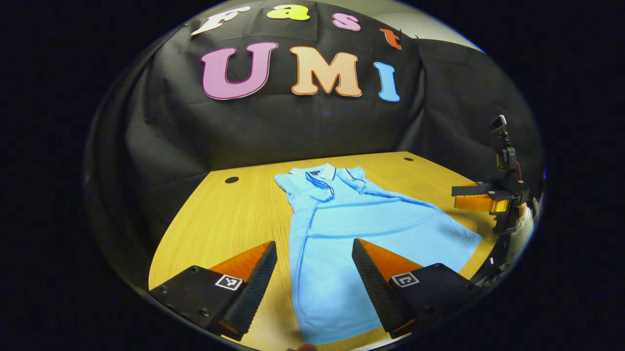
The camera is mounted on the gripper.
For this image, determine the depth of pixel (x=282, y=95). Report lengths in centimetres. Around 53.4 centimetres
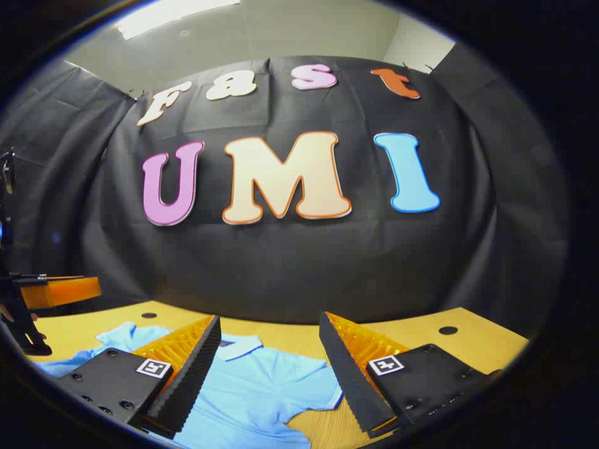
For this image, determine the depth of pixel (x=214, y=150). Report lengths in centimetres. Around 55.9 centimetres
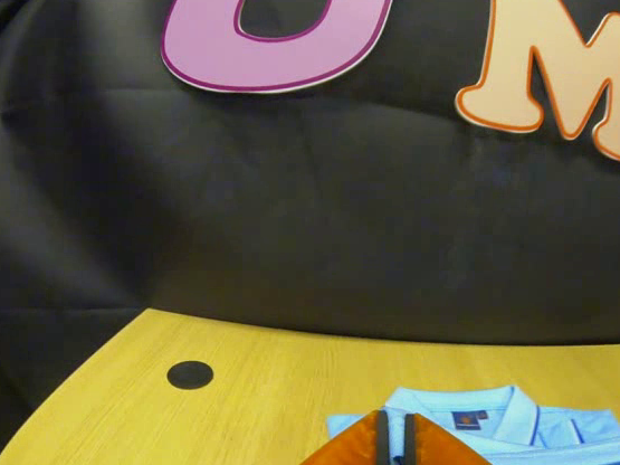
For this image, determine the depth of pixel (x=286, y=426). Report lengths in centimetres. Around 28.6 centimetres
